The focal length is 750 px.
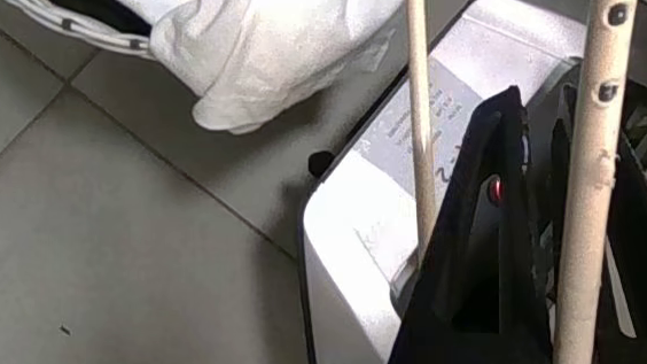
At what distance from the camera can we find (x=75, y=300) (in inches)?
32.50

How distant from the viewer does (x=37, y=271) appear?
82.5cm

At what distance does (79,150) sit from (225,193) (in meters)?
0.151

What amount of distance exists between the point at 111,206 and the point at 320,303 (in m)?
0.329

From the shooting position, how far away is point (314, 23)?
49.0 centimetres

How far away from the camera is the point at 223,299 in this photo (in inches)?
32.84

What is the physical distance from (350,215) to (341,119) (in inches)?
11.00

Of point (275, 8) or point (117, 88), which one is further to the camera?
point (117, 88)

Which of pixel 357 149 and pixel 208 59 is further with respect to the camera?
pixel 357 149

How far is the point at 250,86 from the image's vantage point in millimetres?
498

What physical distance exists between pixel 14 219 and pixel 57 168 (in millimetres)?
65

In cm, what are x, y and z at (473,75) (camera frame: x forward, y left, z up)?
(60.3, -12.4, 8.8)

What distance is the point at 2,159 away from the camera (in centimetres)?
82.8

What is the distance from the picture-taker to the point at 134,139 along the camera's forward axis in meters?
0.837

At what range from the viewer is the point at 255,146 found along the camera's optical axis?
84.6 centimetres

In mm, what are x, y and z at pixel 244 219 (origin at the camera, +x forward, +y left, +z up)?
(839, 79, -39)

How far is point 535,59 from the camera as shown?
0.610 meters

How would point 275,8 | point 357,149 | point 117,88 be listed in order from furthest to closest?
point 117,88 > point 357,149 > point 275,8

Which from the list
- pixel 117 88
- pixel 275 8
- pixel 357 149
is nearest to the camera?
pixel 275 8

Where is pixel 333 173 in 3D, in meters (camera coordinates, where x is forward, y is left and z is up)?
(0.593, -0.010, 0.007)

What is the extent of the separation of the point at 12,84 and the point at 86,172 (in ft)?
0.379
